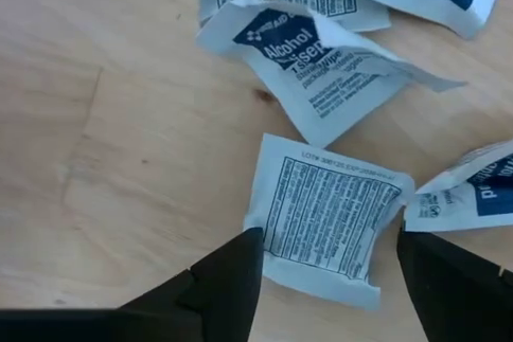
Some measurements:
Quick one: tapping the white pad packet near (492, 193) to move it farther from the small white packet near (360, 14). left or right side, as seen in the image?
left

Would shoving the white pad packet near (492, 193) rightward bring it closer to the middle of the picture?
no

If you cut the photo in half but wanted to keep the small white packet near (360, 14), which half would you keep, right or left?
right

